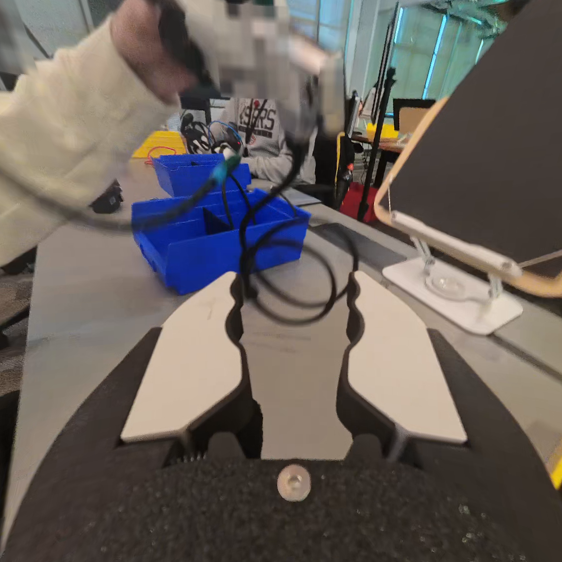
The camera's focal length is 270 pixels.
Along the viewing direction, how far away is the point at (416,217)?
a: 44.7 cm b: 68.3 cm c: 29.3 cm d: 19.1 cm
a
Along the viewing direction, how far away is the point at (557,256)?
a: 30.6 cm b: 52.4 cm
a
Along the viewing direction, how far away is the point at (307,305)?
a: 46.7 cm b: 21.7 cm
a
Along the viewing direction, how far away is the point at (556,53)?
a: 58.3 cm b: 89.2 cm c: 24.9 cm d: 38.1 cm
d
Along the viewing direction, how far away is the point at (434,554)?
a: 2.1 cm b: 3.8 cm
b
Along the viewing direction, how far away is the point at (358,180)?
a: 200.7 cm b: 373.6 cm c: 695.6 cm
b
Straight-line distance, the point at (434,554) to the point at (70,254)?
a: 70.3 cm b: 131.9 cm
a
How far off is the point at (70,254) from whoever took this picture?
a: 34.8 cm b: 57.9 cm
b
